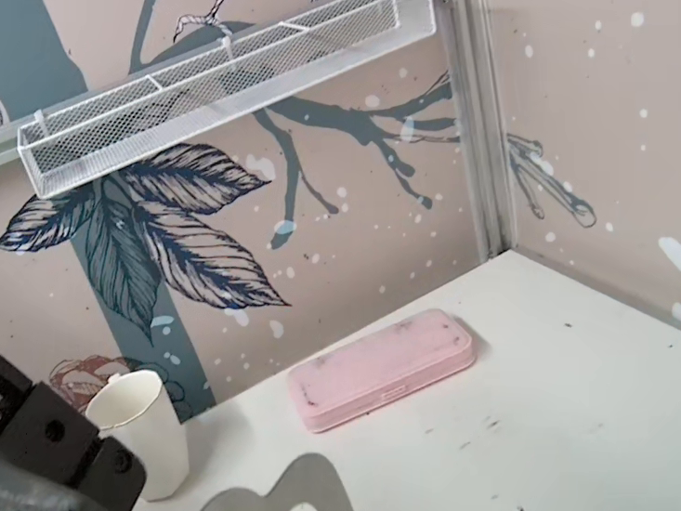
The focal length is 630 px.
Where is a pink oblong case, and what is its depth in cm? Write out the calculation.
Position in the image: (420, 349)
Edge pixels: (295, 405), (466, 331)
Size in the image = sqrt((466 - 295)^2 + (405 - 331)^2) = 186 px
Physical size ≈ 20.5 cm
Distance = focal length * physical size / size in the image = 630 * 20.5 / 186 = 69.4 cm
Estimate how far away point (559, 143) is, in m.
0.75
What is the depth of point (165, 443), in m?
0.65
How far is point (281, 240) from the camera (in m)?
0.82
